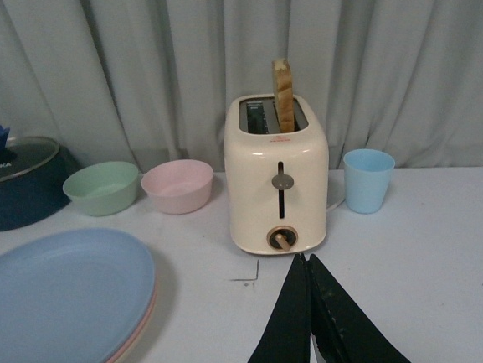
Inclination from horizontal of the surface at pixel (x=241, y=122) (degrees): 13 degrees
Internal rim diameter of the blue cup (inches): 2.7 inches
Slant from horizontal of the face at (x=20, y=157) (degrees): 4 degrees
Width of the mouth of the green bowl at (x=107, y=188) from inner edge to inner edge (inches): 4.4 inches
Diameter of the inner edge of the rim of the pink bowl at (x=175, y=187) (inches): 4.6 inches
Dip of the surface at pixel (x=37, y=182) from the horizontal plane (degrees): 87 degrees
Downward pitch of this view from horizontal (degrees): 30 degrees
